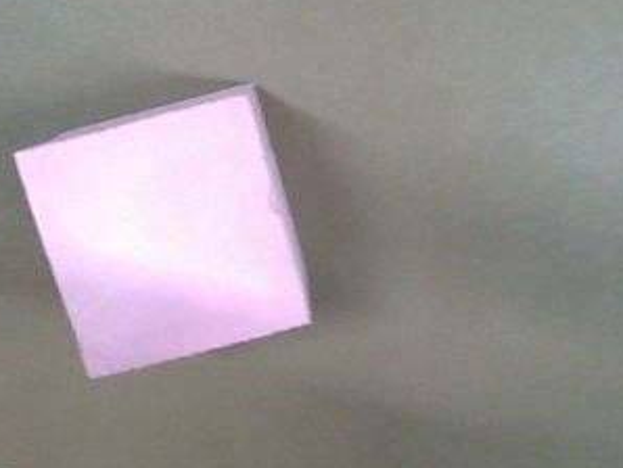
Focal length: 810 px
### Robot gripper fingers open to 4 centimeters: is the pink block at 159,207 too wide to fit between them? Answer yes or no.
Yes

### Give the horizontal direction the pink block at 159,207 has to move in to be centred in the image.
Right

